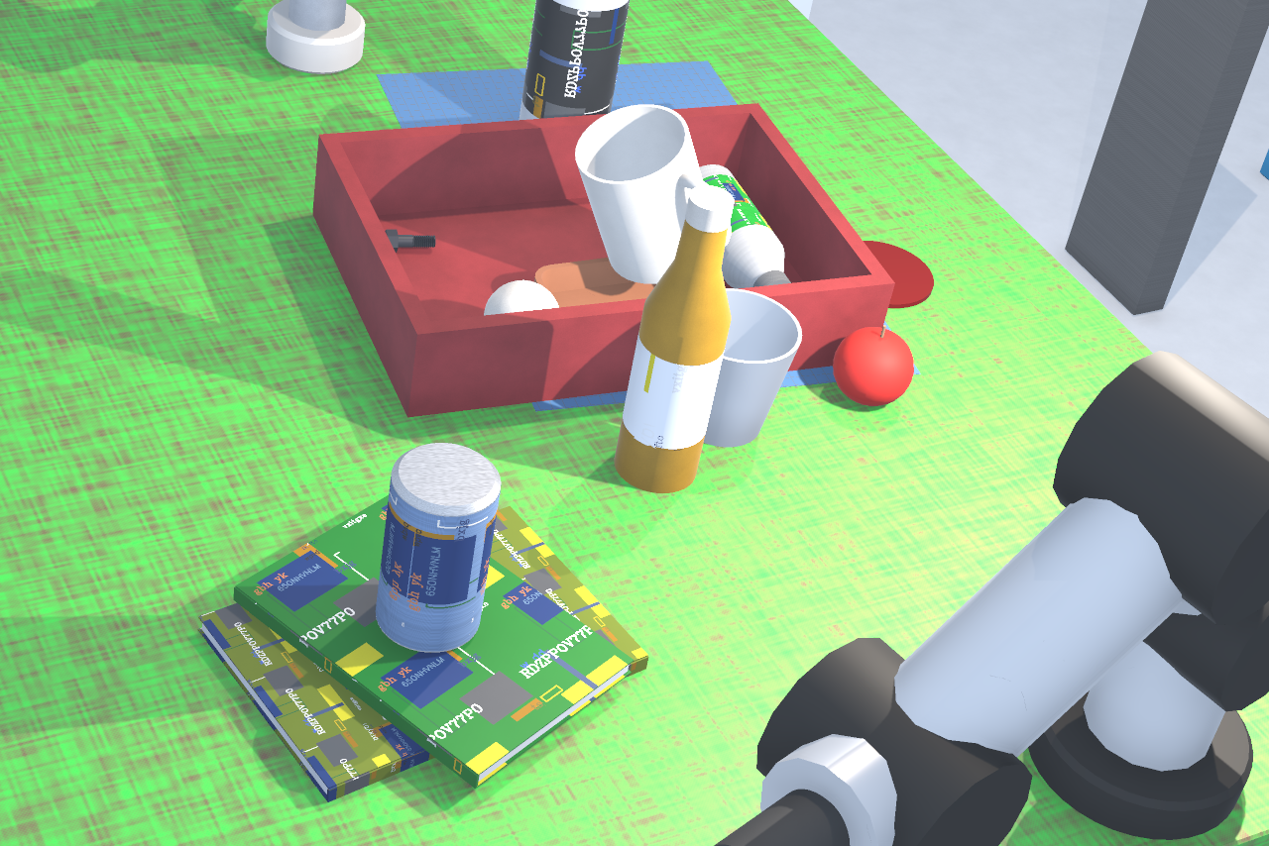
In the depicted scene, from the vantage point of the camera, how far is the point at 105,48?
1.927 metres

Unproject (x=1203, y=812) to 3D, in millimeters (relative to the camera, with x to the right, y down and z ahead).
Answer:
(352, 241, 1380)

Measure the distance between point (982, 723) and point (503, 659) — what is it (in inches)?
12.56

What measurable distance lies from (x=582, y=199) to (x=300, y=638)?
591mm

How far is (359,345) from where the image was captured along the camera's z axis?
65.29 inches

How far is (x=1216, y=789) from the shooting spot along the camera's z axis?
138.7cm

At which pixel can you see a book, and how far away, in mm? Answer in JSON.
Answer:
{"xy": [438, 692], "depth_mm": 1363}

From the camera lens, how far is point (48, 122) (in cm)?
182.4

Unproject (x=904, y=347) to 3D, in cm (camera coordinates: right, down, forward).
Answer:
(20.3, -5.7, 167.4)

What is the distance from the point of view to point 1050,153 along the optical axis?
3732mm

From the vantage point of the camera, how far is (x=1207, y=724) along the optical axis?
4.502ft

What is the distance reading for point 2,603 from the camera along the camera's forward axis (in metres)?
1.397

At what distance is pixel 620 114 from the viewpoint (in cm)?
169.4

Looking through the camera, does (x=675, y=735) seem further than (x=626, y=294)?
No

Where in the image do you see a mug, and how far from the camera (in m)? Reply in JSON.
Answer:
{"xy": [643, 203], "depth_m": 1.651}

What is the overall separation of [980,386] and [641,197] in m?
0.312

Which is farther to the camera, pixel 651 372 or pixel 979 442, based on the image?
pixel 979 442

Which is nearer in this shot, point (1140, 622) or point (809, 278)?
point (1140, 622)

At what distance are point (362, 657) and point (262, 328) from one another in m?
0.369
